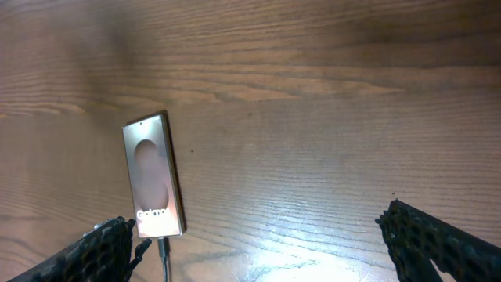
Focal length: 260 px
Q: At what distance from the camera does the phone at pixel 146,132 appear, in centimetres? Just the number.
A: 34.8
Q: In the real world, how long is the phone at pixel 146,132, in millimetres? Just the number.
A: 163
